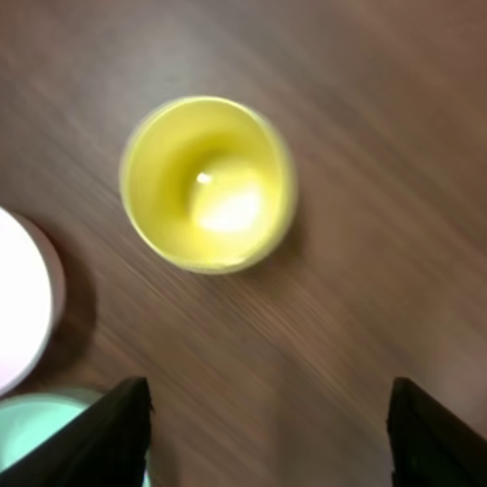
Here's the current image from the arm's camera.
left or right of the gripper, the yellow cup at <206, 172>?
Left

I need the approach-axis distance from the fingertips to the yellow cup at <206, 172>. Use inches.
8.2 inches

